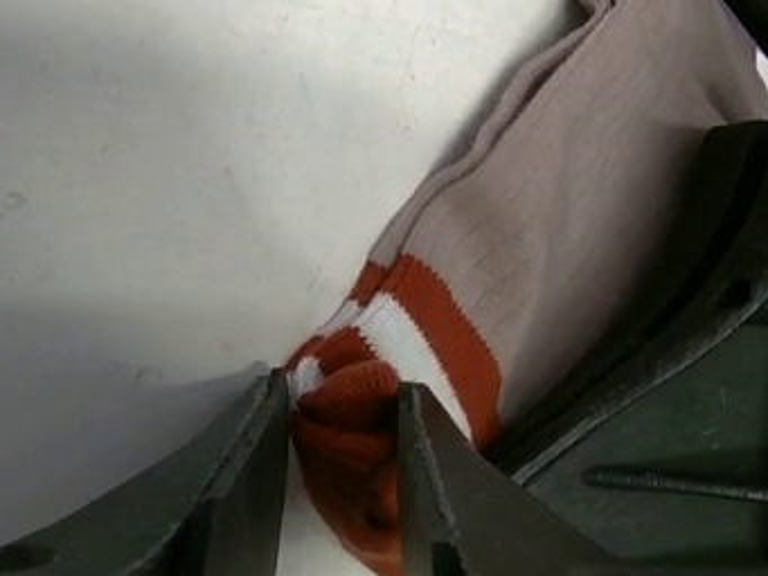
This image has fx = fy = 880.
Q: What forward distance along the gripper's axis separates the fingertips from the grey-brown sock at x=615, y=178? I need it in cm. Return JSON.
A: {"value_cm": 6.8}
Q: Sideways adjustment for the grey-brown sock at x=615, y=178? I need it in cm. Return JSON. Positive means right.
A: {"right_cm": 6.0}
